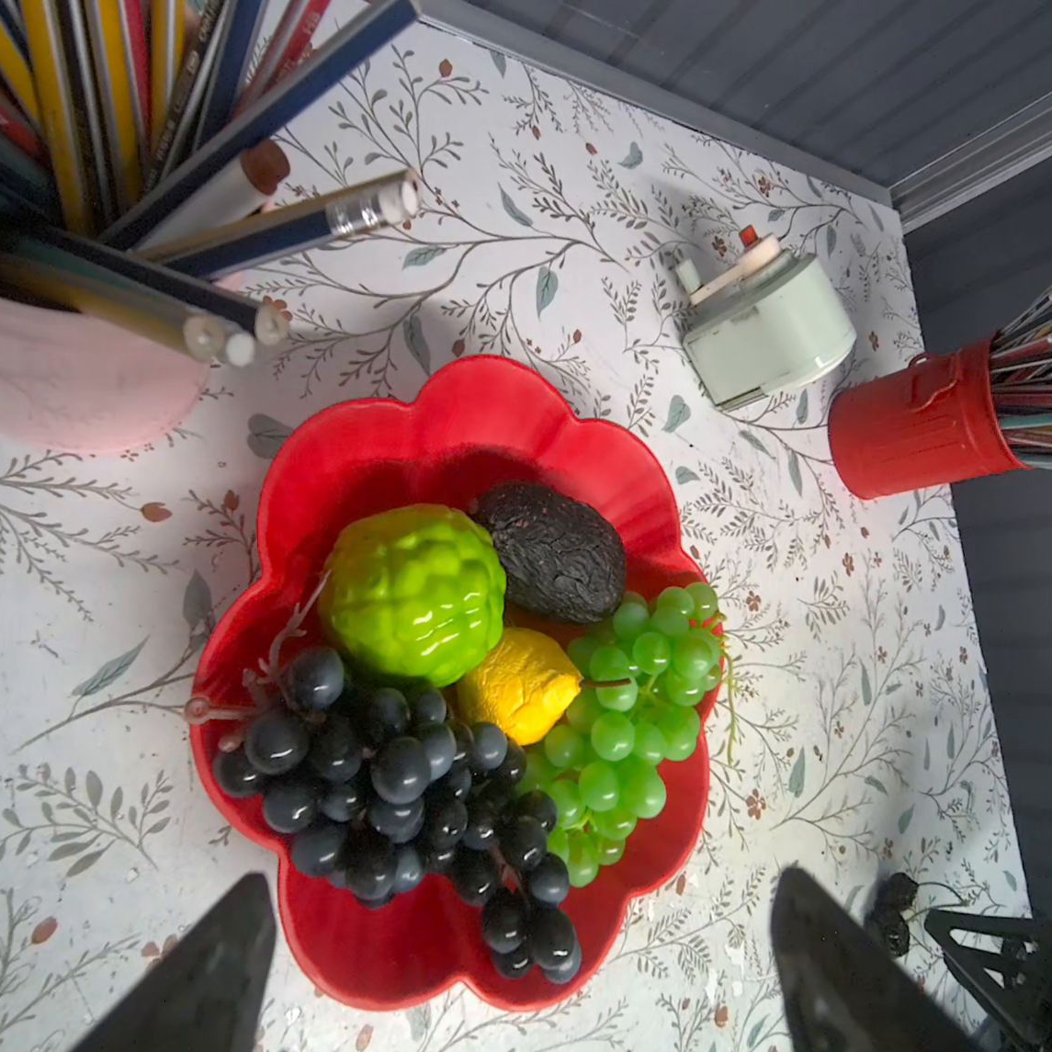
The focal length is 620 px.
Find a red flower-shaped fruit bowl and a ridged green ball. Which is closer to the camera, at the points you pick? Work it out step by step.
Red flower-shaped fruit bowl: pixel (467, 410), depth: about 28.4 cm
Ridged green ball: pixel (410, 595), depth: about 22.2 cm
Compare the depths: 22.2 < 28.4
Closer to the camera: ridged green ball
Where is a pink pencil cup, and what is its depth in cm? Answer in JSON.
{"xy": [38, 373], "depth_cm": 16.3}
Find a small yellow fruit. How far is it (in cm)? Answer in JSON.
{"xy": [515, 683], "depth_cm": 26.4}
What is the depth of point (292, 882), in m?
0.209
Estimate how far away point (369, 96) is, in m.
0.317
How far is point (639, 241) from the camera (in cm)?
41.5
